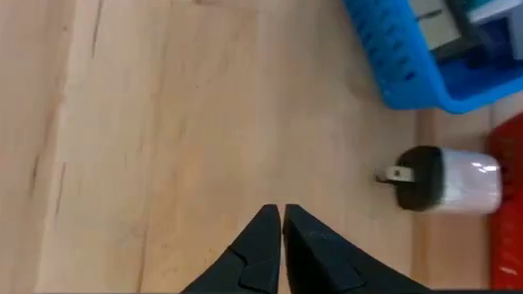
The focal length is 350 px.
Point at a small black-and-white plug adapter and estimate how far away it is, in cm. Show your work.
Position in the image: (441, 180)
Opposite edges: (438, 211), (441, 147)
Apparent size = √((441 - 438)² + (211 - 147)²) = 64 px
Actual size ≈ 3.0 cm
Distance from the camera = focal length × actual size / apparent size = 350 × 3.0 / 64 = 16.4 cm
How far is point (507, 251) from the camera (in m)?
0.172
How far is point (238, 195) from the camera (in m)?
0.174
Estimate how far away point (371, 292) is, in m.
0.058
